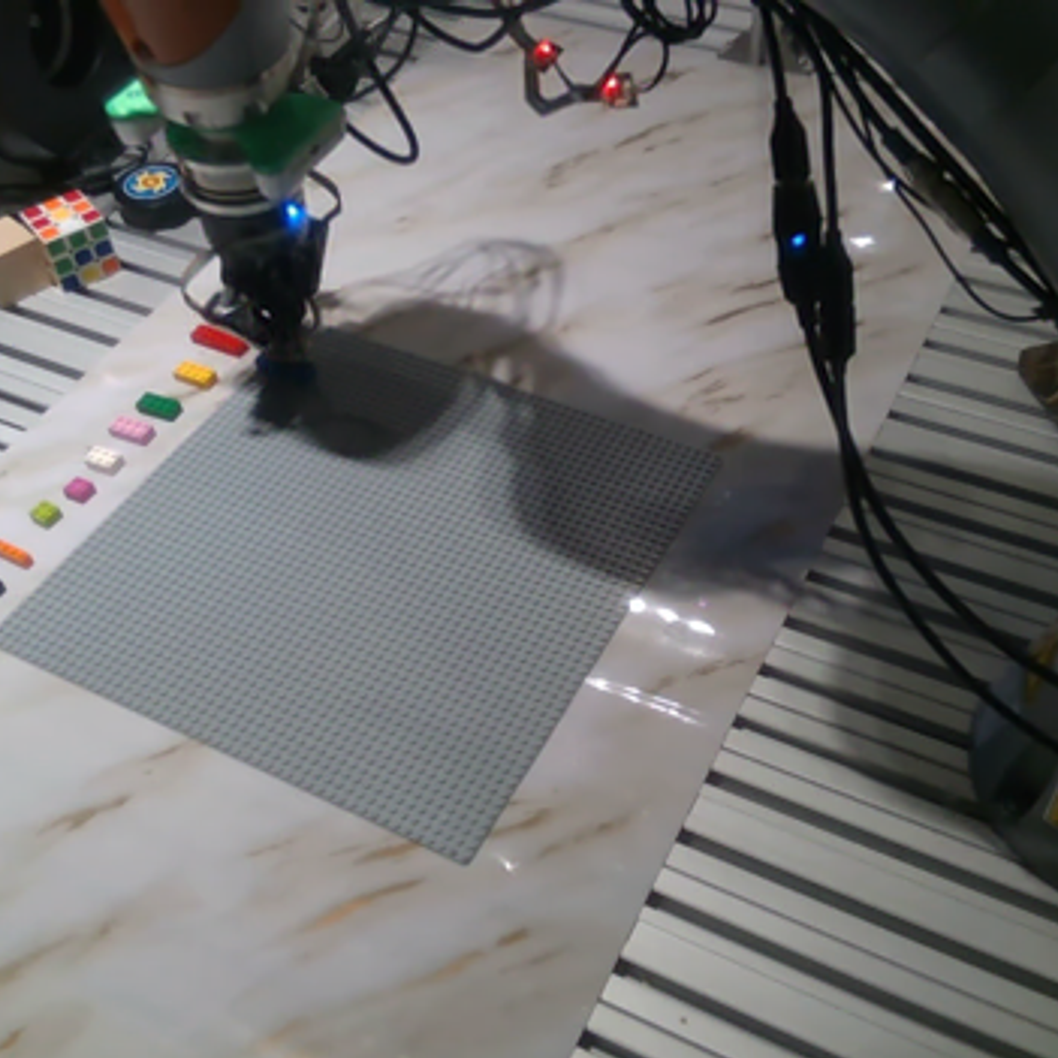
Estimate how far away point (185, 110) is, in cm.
87.3
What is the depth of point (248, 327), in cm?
103.1
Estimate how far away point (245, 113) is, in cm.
88.1
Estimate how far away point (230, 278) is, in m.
1.012
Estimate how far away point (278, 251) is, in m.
0.990
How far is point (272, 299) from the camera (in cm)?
103.7
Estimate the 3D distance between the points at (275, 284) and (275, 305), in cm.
2.1
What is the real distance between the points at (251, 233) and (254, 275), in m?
0.050
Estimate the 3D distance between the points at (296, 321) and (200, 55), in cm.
28.3
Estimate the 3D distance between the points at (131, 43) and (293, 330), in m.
0.296
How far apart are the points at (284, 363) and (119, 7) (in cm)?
34.4
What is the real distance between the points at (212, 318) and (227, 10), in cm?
25.8
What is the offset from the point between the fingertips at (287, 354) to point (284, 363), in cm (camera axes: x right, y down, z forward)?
0.0, 0.9, -1.0
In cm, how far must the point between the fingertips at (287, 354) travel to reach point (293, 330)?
2.7
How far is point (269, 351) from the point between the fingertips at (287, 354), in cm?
2.7
